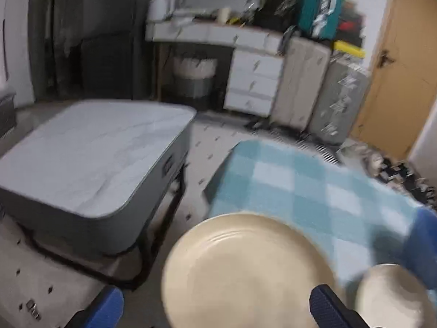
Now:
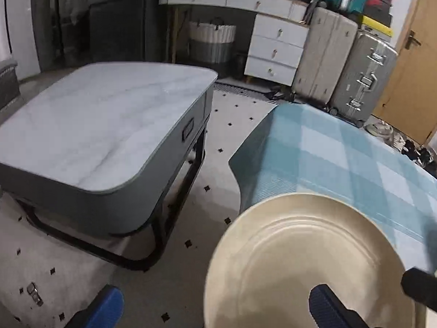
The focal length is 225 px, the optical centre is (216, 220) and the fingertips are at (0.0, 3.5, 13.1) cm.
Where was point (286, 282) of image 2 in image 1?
[229, 285]
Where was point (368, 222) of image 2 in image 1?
[298, 233]
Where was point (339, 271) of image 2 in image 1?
[276, 276]
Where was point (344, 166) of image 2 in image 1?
[290, 189]
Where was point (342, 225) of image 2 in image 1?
[277, 237]
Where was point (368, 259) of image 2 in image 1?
[302, 265]
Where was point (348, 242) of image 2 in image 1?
[283, 252]
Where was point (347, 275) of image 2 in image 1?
[284, 279]
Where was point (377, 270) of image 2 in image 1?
[310, 274]
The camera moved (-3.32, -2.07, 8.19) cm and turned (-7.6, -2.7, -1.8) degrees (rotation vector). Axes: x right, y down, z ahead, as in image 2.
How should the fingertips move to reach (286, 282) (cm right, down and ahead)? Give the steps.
Same point in image 1: (229, 285)
Lens distortion: too large to triangulate
Depth ≈ 16.6 cm
Right of the camera ≈ 5.5 cm
Down from the camera ≈ 4.8 cm
Offset = (right, down, depth) − fingertips = (5.5, 4.8, 16.6) − (0.0, 3.5, 13.1) = (5.5, 1.3, 3.5) cm
Between the fingers? no
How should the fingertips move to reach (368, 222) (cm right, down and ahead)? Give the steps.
Same point in image 1: (298, 233)
Lens distortion: too large to triangulate
Depth ≈ 18.7 cm
Right of the camera ≈ 15.1 cm
Down from the camera ≈ 0.2 cm
Offset = (right, down, depth) − fingertips = (15.1, 0.2, 18.7) − (0.0, 3.5, 13.1) = (15.1, -3.3, 5.6) cm
Between the fingers? no
